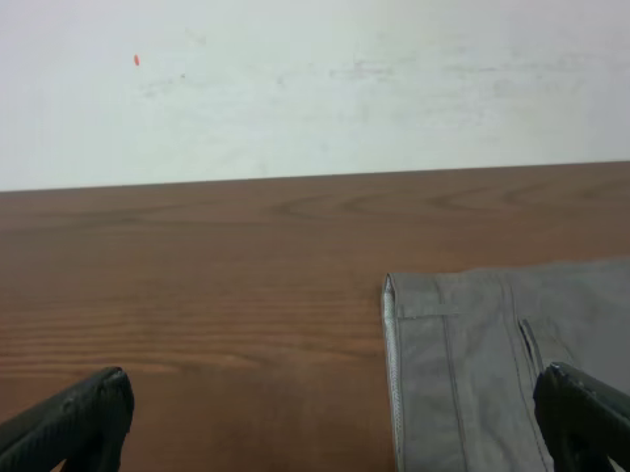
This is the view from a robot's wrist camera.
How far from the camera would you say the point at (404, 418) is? approx. 0.271 metres
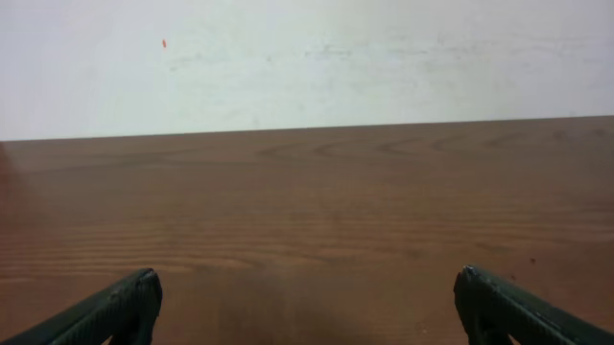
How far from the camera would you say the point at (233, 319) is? approx. 0.265 metres
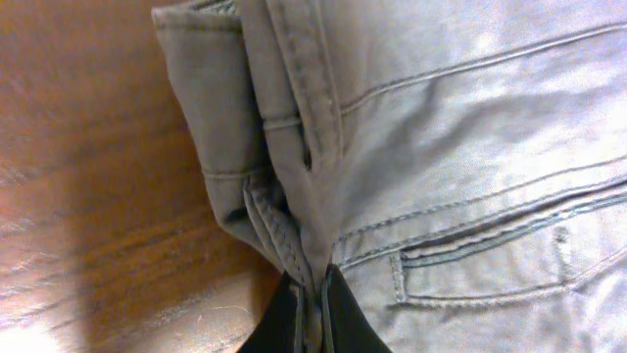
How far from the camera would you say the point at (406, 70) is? approx. 0.130 metres
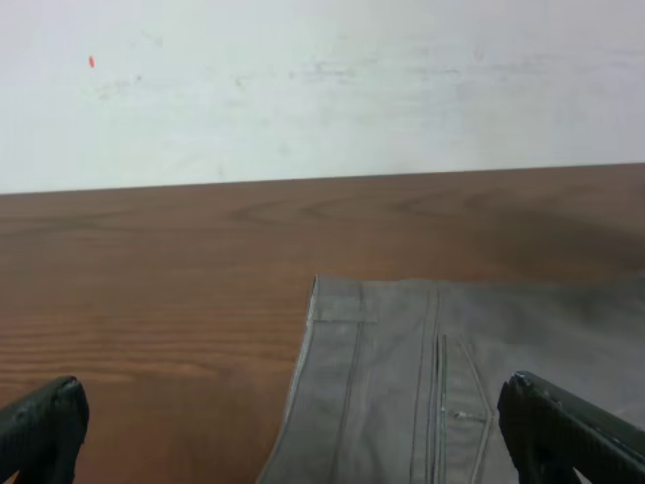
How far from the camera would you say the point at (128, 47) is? approx. 0.478 metres
